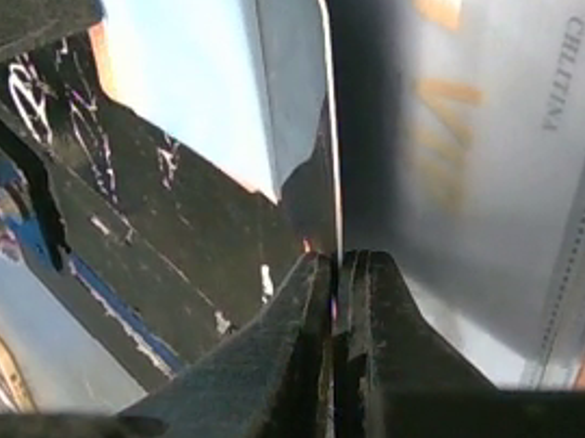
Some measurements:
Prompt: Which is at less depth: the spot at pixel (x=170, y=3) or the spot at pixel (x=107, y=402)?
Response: The spot at pixel (x=170, y=3) is in front.

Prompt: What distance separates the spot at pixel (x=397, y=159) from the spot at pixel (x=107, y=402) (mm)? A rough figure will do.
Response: Estimated: 385 millimetres.

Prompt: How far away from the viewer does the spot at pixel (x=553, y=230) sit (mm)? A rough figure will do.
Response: Maybe 121 millimetres.

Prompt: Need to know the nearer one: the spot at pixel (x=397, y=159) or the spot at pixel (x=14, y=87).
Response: The spot at pixel (x=397, y=159) is closer to the camera.

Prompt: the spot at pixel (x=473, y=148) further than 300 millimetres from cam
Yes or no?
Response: No.

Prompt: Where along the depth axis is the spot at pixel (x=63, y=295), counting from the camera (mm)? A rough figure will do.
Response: The camera is 435 millimetres from the spot at pixel (x=63, y=295).

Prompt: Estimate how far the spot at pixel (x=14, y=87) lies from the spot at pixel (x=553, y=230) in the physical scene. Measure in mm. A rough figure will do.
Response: That's roughly 249 millimetres.

